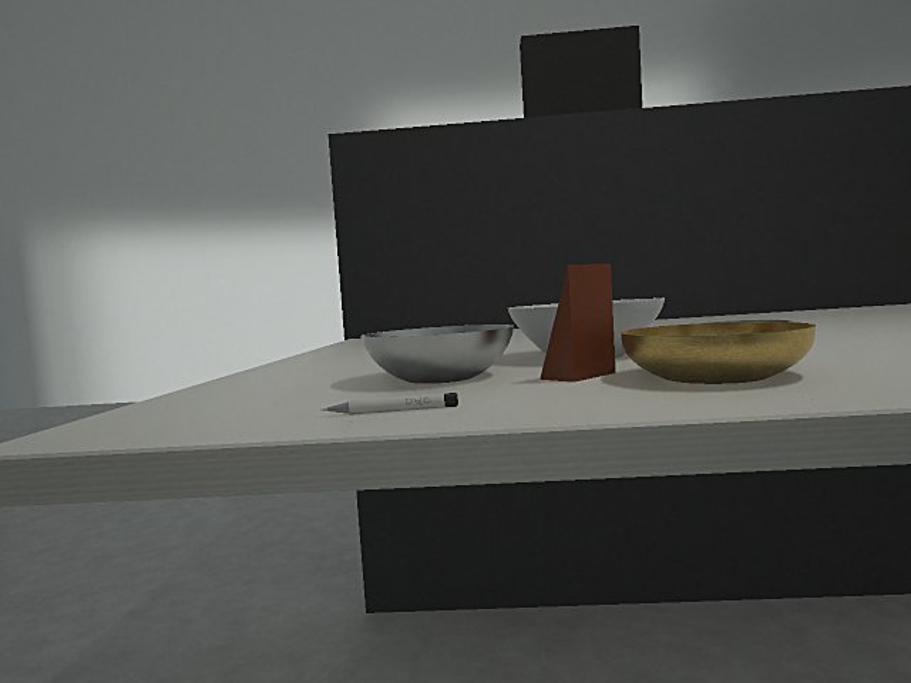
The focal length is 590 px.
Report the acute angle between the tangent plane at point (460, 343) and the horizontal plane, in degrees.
69

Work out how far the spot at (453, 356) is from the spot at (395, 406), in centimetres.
10.6

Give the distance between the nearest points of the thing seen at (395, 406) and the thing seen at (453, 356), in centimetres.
8.3

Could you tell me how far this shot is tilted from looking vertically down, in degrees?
86

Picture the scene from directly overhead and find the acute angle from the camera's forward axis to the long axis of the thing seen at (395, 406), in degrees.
86

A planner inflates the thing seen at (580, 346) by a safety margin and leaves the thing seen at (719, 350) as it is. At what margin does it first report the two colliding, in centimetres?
1.4

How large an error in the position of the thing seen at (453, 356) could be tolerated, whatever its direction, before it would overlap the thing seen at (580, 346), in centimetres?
4.1

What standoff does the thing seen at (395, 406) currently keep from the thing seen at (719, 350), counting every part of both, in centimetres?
14.1

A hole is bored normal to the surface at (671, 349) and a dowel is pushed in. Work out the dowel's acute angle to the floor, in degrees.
12

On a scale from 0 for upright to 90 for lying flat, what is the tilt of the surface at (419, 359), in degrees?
34

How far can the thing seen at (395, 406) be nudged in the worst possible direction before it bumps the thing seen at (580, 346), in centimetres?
11.7

